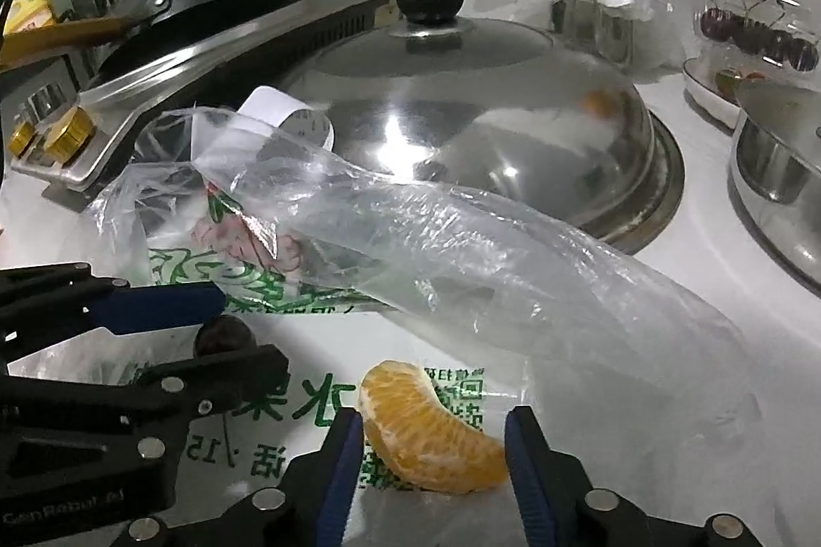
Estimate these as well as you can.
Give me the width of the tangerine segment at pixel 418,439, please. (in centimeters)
About 2.5 cm.

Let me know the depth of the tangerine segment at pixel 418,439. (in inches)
About 4.8 in.

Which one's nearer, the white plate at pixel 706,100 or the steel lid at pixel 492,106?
The steel lid.

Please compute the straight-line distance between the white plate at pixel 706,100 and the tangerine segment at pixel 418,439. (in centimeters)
About 34.5 cm.

